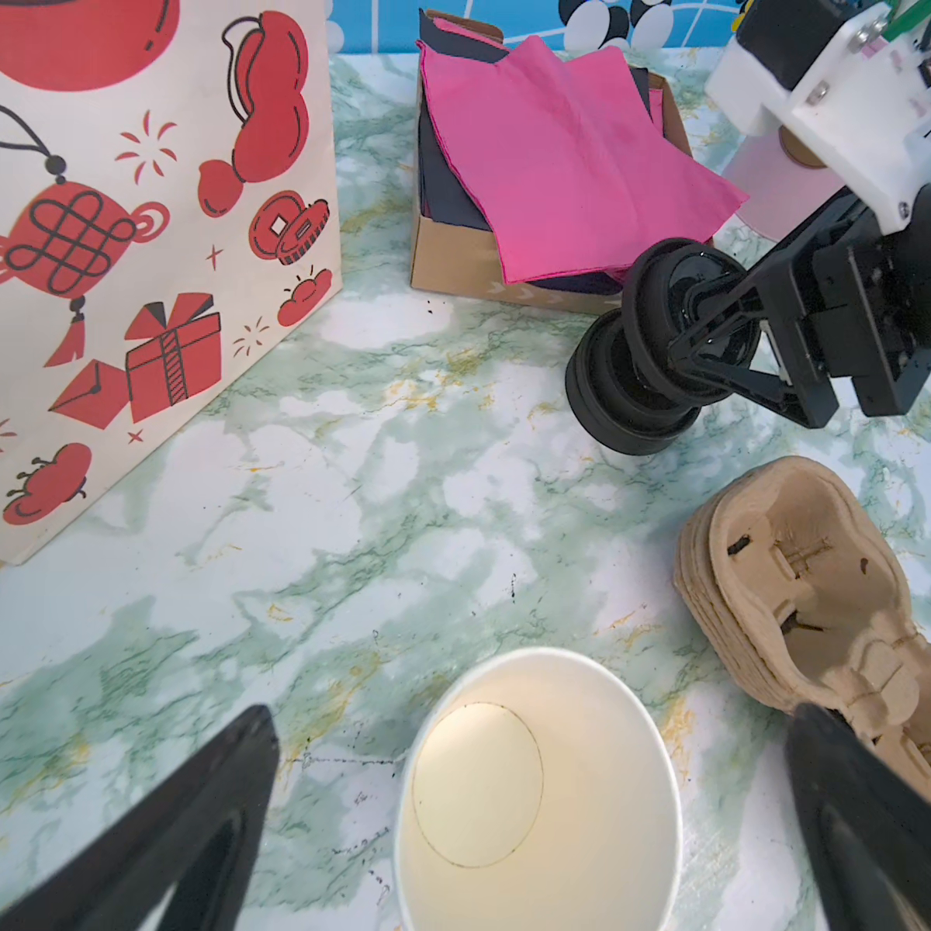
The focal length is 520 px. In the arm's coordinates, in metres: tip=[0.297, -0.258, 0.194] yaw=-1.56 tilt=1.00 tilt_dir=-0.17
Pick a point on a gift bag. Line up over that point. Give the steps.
Gift bag: at (43, 185)
Where the gripper would land: (417, 738)
Offset right in the image ≈ -0.138 m
Offset up in the image ≈ 0.134 m
Image right, in the arm's axes = (cos(yaw), sin(yaw)) = (cos(-1.56), sin(-1.56)) = (0.011, -1.000)
Image up, in the arm's axes = (-sin(yaw), cos(yaw)) = (1.000, 0.011)
Move = offset right * image right + offset up * image up = -0.138 * (0.011, -1.000) + 0.134 * (1.000, 0.011) = (0.132, 0.139) m
New position = tip + move = (0.297, -0.258) + (0.132, 0.139) = (0.429, -0.119) m
Length of the move = sqrt(0.132^2 + 0.139^2) = 0.192 m
Lined up before moving (within 0.02 m)? 0.192 >= 0.02, so no
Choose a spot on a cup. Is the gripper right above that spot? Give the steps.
Cup: at (540, 812)
Where the gripper would land: (417, 738)
Offset right in the image ≈ 0.060 m
Offset up in the image ≈ -0.029 m
Image right, in the arm's axes = (cos(yaw), sin(yaw)) = (cos(-1.56), sin(-1.56)) = (0.011, -1.000)
Image up, in the arm's axes = (-sin(yaw), cos(yaw)) = (1.000, 0.011)
Move = offset right * image right + offset up * image up = 0.060 * (0.011, -1.000) + (-0.029) * (1.000, 0.011) = (-0.028, -0.060) m
New position = tip + move = (0.297, -0.258) + (-0.028, -0.060) = (0.269, -0.318) m
Length of the move = sqrt((-0.028)^2 + (-0.060)^2) = 0.066 m
Lined up (within 0.02 m)? 0.066 >= 0.02, so no
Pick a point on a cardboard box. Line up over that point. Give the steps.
Cardboard box: at (458, 266)
Where the gripper would land: (417, 738)
Offset right in the image ≈ -0.001 m
Offset up in the image ≈ 0.247 m
Image right, in the arm's axes = (cos(yaw), sin(yaw)) = (cos(-1.56), sin(-1.56)) = (0.011, -1.000)
Image up, in the arm's axes = (-sin(yaw), cos(yaw)) = (1.000, 0.011)
Move = offset right * image right + offset up * image up = -0.001 * (0.011, -1.000) + 0.247 * (1.000, 0.011) = (0.247, 0.004) m
New position = tip + move = (0.297, -0.258) + (0.247, 0.004) = (0.544, -0.254) m
Length of the move = sqrt(0.247^2 + 0.004^2) = 0.247 m
Lined up before moving (within 0.02 m)? 0.247 >= 0.02, so no
